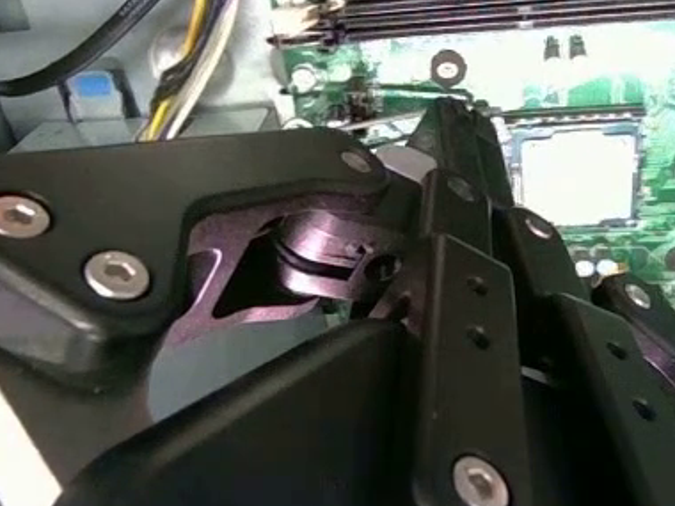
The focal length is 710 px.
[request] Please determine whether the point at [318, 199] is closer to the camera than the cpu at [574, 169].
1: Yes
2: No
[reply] 1
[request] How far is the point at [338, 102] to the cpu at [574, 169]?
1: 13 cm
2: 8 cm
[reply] 2
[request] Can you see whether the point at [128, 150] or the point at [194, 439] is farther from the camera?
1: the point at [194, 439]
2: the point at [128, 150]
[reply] 2
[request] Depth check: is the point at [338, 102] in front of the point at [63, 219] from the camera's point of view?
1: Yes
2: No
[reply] 2
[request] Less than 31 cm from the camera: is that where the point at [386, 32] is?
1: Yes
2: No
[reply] 1
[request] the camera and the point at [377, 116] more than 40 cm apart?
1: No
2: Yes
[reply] 1
